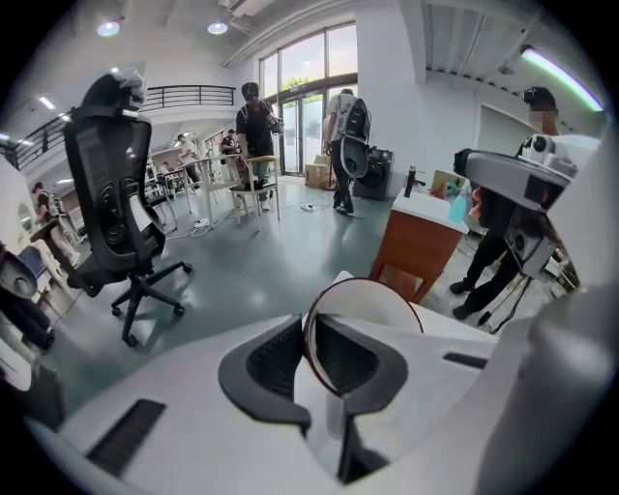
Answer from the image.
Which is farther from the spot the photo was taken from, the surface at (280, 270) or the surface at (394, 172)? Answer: surface at (394, 172)
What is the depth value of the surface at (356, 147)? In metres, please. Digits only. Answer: 1.37
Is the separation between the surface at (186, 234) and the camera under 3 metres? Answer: yes
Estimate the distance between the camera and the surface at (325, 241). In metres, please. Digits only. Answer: 1.39
